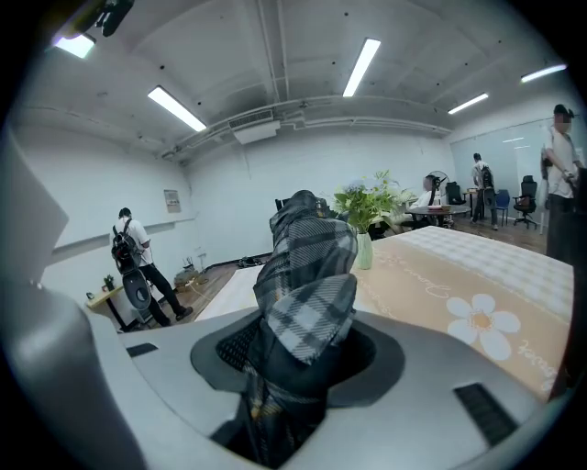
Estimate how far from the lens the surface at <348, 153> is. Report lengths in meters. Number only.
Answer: 2.29
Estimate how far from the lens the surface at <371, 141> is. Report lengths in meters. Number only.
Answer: 2.21
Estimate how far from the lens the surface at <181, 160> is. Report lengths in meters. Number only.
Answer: 2.15
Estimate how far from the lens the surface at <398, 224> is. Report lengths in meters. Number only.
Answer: 1.73
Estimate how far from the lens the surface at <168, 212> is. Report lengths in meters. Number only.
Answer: 1.89
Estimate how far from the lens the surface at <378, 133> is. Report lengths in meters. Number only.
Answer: 2.16
